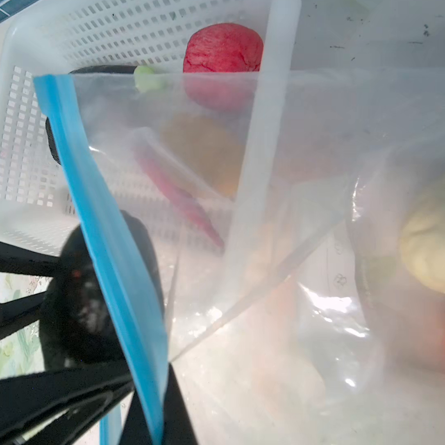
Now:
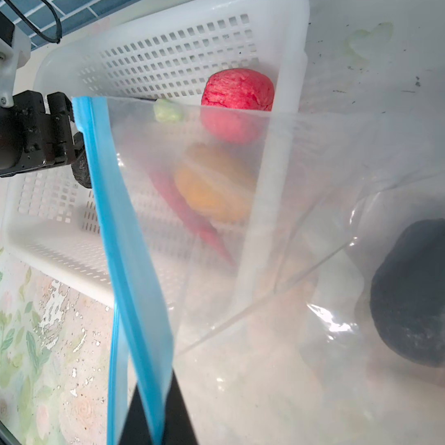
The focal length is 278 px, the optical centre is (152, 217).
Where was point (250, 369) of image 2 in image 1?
[242, 352]
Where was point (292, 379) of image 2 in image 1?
[286, 361]
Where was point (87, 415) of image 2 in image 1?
hidden
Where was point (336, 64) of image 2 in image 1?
[334, 15]
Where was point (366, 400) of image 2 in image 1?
[363, 381]
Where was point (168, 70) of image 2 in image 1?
[147, 31]
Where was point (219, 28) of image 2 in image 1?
out of view
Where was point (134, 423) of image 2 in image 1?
on the gripper
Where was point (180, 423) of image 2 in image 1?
on the gripper
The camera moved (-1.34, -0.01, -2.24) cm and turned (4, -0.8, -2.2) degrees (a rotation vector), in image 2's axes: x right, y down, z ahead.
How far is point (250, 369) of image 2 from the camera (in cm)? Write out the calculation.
In image 1: (242, 352)
Lens distortion: small, but non-square pixels can throw off triangulation
Depth: about 26.4 cm
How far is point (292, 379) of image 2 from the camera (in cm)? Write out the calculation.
In image 1: (286, 361)
Lens distortion: small, but non-square pixels can throw off triangulation
Depth: about 24.6 cm
